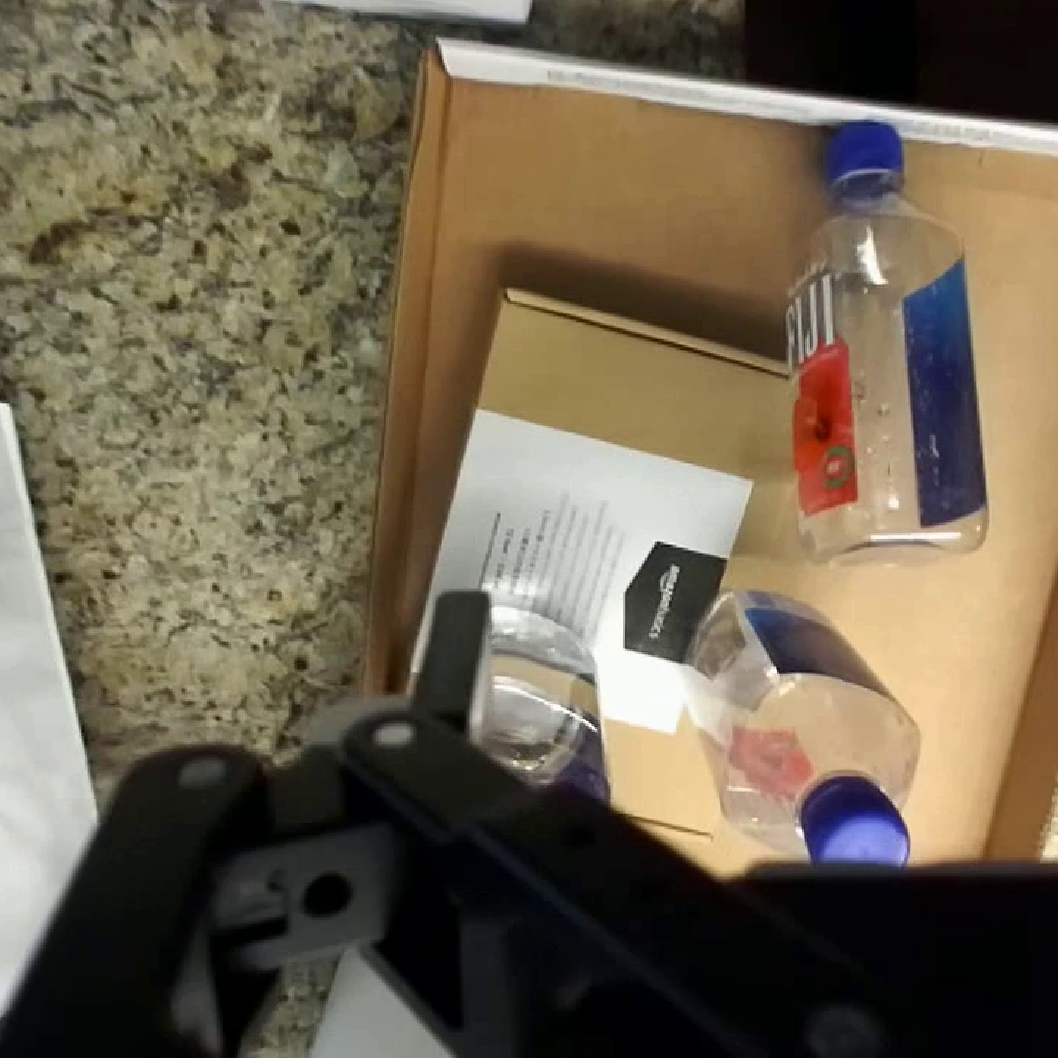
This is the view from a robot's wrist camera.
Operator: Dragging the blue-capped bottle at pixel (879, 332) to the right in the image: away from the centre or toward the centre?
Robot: away from the centre
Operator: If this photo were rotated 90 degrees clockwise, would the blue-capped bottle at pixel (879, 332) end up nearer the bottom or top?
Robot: bottom
